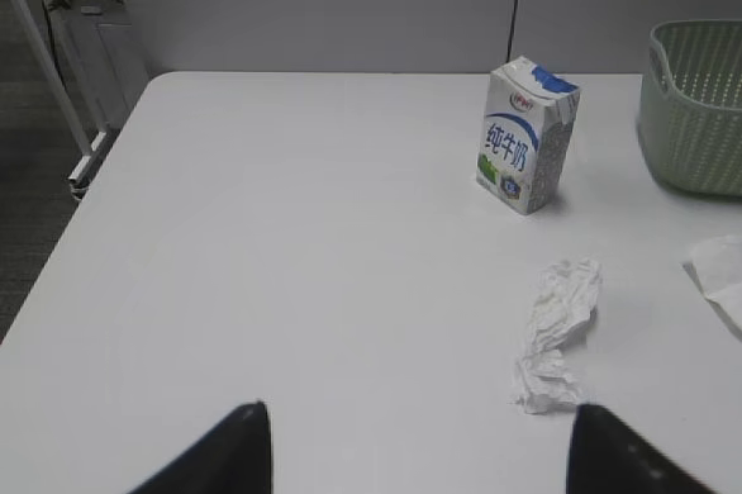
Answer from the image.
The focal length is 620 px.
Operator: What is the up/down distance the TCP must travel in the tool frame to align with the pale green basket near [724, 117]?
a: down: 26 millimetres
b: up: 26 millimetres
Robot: b
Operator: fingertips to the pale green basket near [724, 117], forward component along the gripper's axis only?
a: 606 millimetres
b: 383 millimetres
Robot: b
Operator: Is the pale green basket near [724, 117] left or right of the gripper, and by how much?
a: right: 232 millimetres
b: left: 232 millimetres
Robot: a
